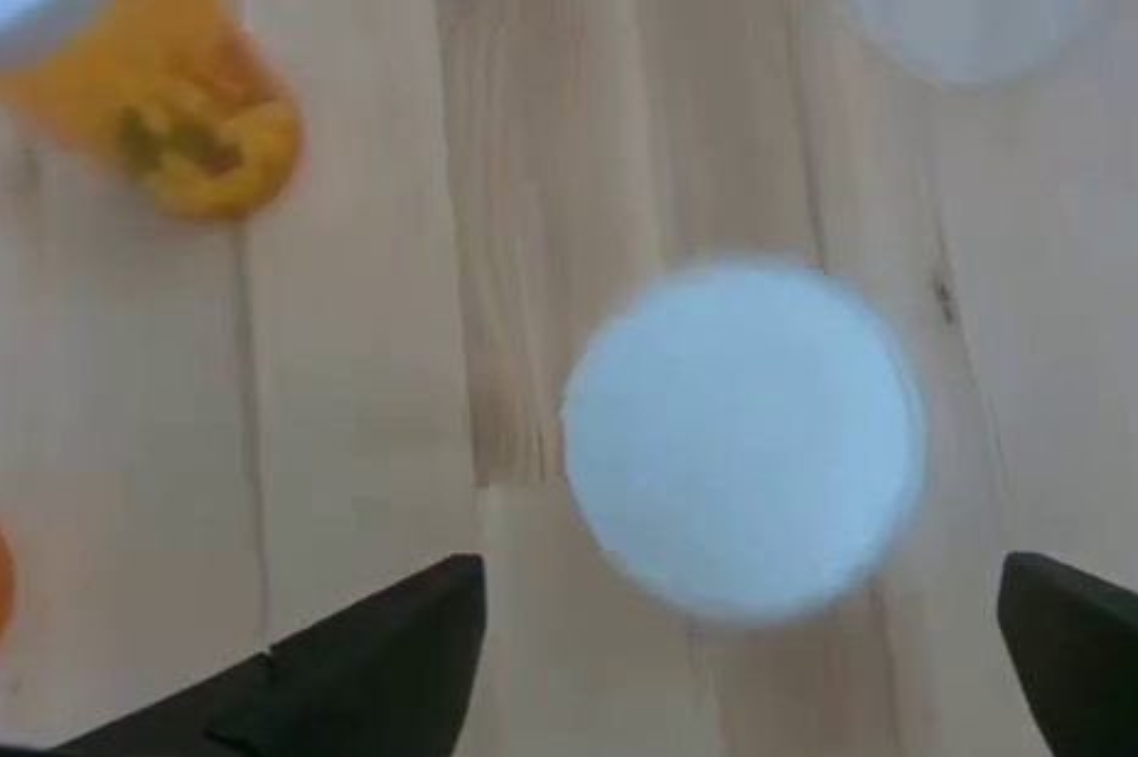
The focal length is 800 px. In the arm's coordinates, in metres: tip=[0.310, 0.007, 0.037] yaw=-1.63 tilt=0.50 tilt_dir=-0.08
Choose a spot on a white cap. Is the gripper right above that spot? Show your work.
White cap: at (741, 409)
Where the gripper would land: (746, 581)
Error right in the picture ≈ -0.002 m
Error up in the picture ≈ 0.021 m
Picture right, in the arm's axes = (cos(yaw), sin(yaw)) = (cos(-1.63), sin(-1.63)) = (-0.059, -0.998)
Picture up, in the arm's axes = (-sin(yaw), cos(yaw)) = (0.998, -0.059)
Move = error right × picture right + error up × picture up = -0.002 × (-0.059, -0.998) + 0.021 × (0.998, -0.059) = (0.021, 0.001) m
New position = tip + move = (0.310, 0.007) + (0.021, 0.001) = (0.331, 0.008) m
Length of the move = √(0.021² + 0.001²) = 0.021 m
Lined up (within 0.02 m)? 0.021 ≥ 0.02, so no
